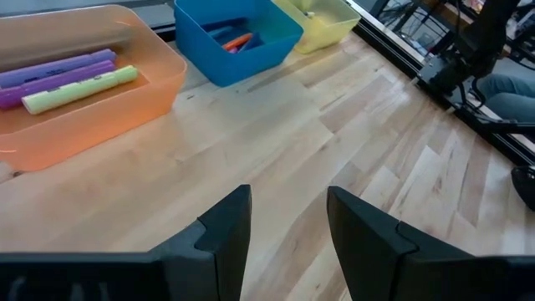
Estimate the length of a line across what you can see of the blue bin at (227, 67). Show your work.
True span: about 18.8 cm
Edges: (176, 43), (295, 43)
Apparent span = 295 - 176 = 119 px
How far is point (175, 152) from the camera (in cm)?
31.1
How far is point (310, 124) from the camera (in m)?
0.427
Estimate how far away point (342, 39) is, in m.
0.635
